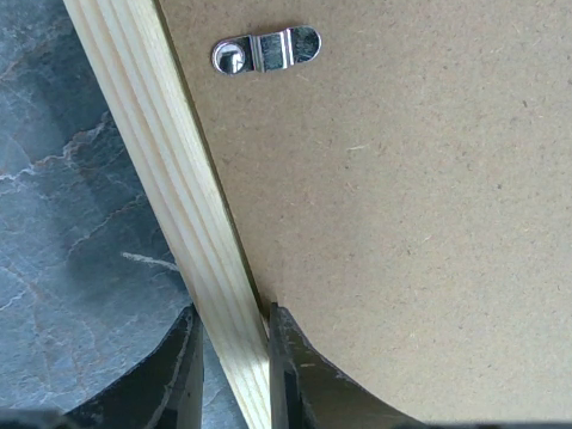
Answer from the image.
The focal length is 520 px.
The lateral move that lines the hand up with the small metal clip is 0.8cm right.
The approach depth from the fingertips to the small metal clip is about 2.9cm.
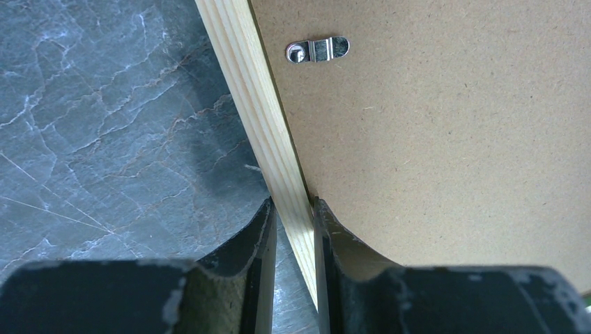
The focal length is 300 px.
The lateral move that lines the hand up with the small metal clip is 1.0cm right.
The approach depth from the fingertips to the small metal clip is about 3.2cm.
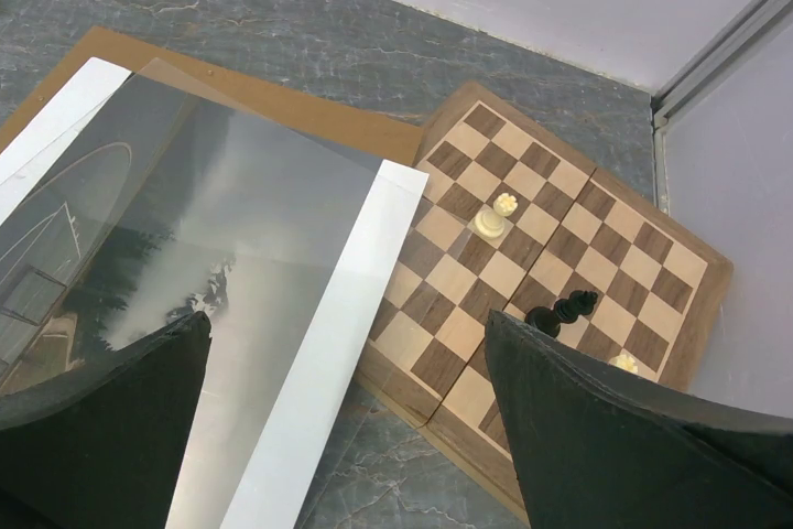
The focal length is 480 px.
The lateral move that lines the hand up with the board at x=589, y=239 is 20.1cm right.
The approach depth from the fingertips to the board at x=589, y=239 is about 18.5cm.
